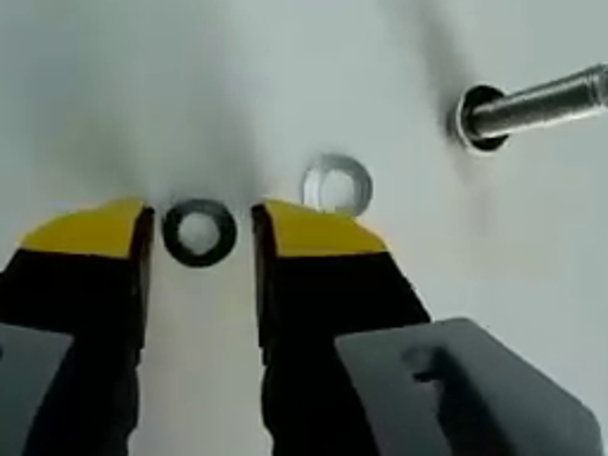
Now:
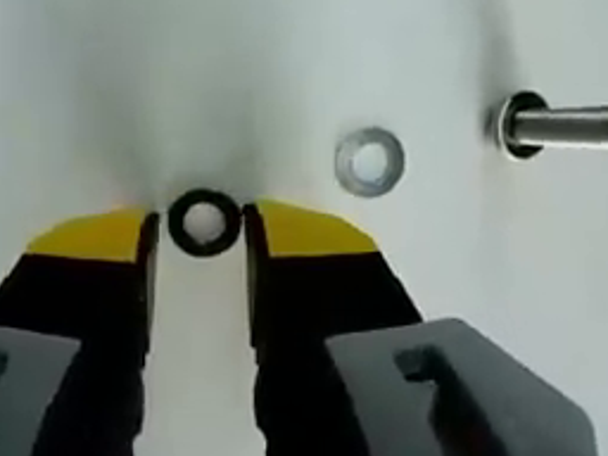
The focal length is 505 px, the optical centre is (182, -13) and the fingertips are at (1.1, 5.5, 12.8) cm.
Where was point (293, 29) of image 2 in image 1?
[234, 74]
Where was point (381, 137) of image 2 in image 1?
[343, 164]
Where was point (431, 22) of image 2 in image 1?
[368, 41]
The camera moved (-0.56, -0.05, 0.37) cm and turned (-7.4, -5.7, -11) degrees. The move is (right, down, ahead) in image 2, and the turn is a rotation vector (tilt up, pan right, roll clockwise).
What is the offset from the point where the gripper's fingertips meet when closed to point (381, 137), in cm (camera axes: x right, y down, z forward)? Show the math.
Same point in image 1: (343, 164)
Lens distortion: too large to triangulate
Estimated depth ≈ 12.8 cm
Right of the camera ≈ 5.5 cm
Down from the camera ≈ 4.2 cm
From the fingertips = (right, down, depth) - fingertips = (5.5, 4.2, 12.8) - (1.1, 5.5, 12.8) = (4.4, -1.3, 0.0) cm
Between the fingers? maybe
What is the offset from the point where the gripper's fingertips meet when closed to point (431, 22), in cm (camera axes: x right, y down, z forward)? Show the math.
Same point in image 1: (368, 41)
Lens distortion: too large to triangulate
Estimated depth ≈ 13.5 cm
Right of the camera ≈ 7.3 cm
Down from the camera ≈ 1.0 cm
From the fingertips = (right, down, depth) - fingertips = (7.3, 1.0, 13.5) - (1.1, 5.5, 12.8) = (6.2, -4.5, 0.7) cm
Between the fingers? no
